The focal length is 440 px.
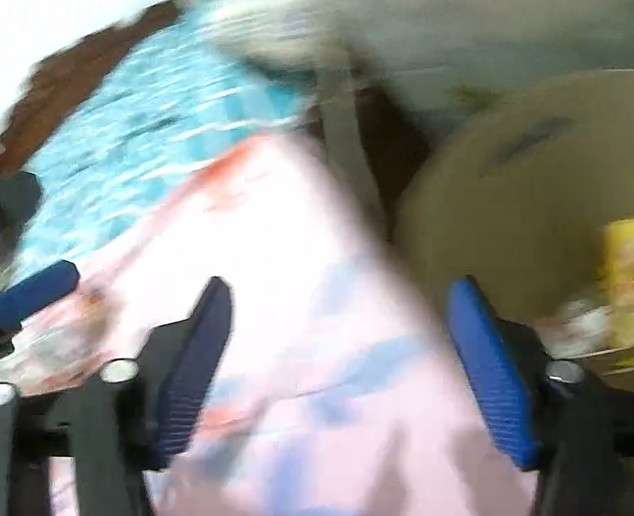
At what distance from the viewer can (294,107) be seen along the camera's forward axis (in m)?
0.68

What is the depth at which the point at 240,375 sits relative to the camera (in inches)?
10.49

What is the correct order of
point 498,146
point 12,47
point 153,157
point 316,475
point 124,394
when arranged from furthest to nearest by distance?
1. point 12,47
2. point 153,157
3. point 498,146
4. point 316,475
5. point 124,394

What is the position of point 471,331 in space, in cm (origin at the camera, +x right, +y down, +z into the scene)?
(3.6, 1.8, 9.7)

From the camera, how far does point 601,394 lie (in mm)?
67

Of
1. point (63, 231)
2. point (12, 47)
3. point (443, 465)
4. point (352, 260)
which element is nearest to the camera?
point (443, 465)

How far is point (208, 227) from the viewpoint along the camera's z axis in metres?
0.47

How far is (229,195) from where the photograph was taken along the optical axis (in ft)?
1.62

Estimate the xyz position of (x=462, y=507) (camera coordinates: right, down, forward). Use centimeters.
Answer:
(5.0, 9.4, 13.6)

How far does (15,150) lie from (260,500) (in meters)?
2.42

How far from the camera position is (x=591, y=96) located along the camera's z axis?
25.1cm

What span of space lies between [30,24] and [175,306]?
2.35m

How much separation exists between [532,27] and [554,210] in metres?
0.15

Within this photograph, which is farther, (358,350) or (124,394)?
(358,350)

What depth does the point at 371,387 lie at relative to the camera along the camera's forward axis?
200 mm

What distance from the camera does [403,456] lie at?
0.17 meters

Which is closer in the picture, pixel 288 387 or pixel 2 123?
pixel 288 387

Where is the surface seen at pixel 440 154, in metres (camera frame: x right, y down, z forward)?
(0.183, -0.151, 0.621)

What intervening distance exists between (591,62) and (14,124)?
2493 millimetres

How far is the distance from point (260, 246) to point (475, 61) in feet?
0.86

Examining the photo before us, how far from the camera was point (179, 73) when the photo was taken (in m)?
1.58

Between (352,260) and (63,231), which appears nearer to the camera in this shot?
(352,260)

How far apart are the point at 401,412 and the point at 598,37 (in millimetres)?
290
